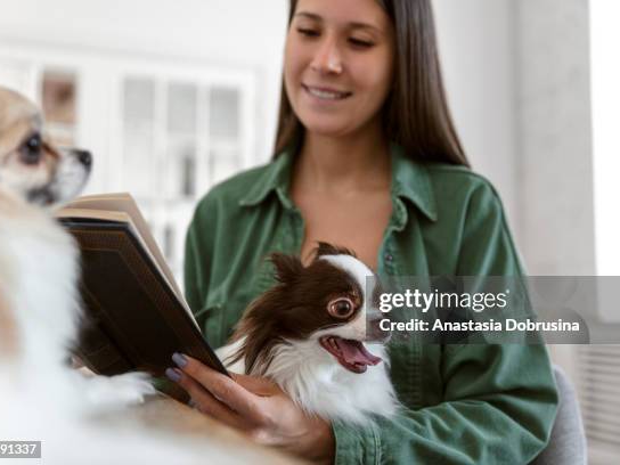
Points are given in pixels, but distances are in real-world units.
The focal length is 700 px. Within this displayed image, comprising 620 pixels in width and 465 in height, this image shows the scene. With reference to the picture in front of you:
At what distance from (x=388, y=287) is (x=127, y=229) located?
10.3 inches

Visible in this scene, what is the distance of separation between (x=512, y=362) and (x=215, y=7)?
270cm

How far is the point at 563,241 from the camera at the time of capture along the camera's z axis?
273 centimetres

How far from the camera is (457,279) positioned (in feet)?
2.53

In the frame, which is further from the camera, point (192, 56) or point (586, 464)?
point (192, 56)

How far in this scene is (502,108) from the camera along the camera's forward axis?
128 inches

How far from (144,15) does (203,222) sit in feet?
7.44

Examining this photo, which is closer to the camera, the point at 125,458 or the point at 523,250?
the point at 125,458

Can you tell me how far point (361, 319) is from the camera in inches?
23.2

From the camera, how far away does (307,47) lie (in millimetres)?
824

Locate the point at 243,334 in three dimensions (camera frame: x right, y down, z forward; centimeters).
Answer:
(-6, 10, 68)

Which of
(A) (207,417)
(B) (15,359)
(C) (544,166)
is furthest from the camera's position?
(C) (544,166)

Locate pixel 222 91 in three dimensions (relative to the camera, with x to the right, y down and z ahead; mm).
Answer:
(-393, -635, 3151)

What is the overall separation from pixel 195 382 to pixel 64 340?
14 centimetres

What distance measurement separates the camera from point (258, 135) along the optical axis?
3179 mm

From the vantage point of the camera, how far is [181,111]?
3.09 metres

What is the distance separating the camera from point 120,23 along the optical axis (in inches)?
117

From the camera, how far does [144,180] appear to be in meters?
2.91

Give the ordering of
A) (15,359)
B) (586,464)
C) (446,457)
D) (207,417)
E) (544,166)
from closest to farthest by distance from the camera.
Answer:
1. (15,359)
2. (207,417)
3. (446,457)
4. (586,464)
5. (544,166)

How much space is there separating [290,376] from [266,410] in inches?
1.7

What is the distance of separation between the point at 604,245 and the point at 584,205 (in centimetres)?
21

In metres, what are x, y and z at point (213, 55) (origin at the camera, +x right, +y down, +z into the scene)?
(-0.43, -0.79, 3.10)
